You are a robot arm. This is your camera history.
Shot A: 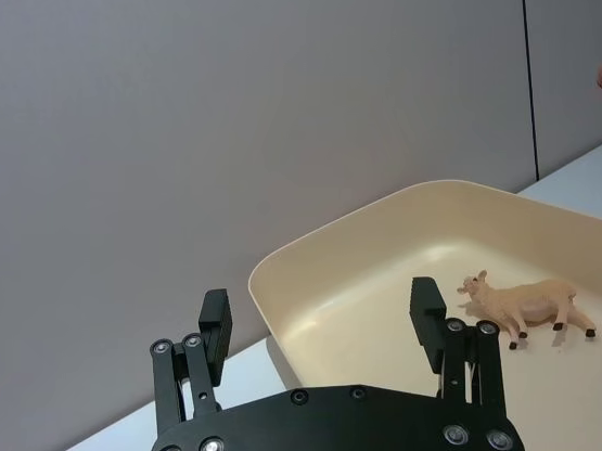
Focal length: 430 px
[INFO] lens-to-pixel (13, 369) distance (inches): 13.3
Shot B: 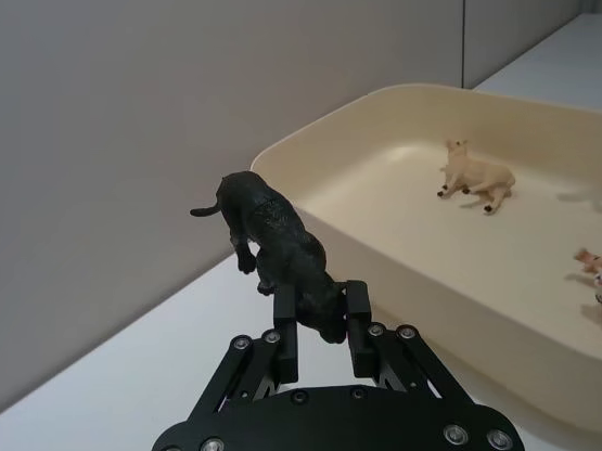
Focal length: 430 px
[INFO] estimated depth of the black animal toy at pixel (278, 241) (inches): 7.0
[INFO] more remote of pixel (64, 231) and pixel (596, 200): pixel (596, 200)
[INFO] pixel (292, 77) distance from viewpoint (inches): 15.8
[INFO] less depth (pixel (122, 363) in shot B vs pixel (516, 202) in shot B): pixel (122, 363) in shot B
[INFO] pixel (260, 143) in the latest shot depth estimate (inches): 15.9
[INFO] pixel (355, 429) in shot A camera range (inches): 4.5
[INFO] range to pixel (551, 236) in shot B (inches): 14.1
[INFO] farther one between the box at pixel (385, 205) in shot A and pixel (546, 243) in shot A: box at pixel (385, 205) in shot A
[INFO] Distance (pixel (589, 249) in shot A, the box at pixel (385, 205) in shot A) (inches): 7.1
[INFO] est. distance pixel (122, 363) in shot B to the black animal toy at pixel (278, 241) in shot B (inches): 9.0
